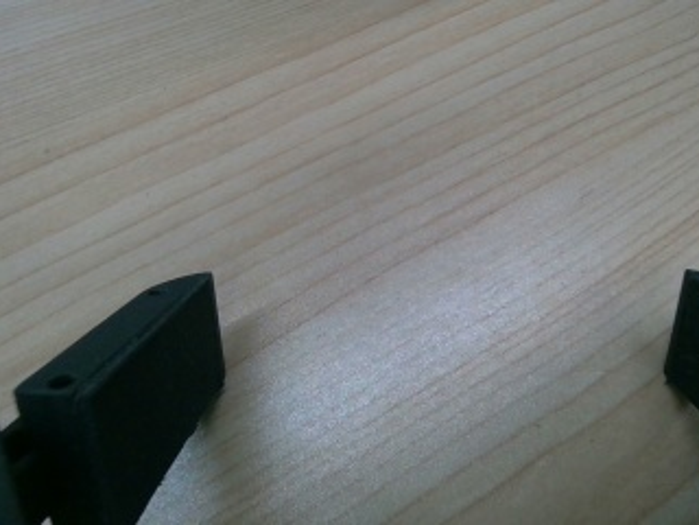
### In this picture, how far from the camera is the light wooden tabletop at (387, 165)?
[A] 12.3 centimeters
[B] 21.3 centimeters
A

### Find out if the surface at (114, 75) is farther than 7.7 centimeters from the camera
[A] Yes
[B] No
A

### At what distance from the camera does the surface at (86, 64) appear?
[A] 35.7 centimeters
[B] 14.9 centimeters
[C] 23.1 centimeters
B

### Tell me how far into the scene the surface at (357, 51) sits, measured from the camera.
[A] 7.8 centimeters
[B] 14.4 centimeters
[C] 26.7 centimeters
B

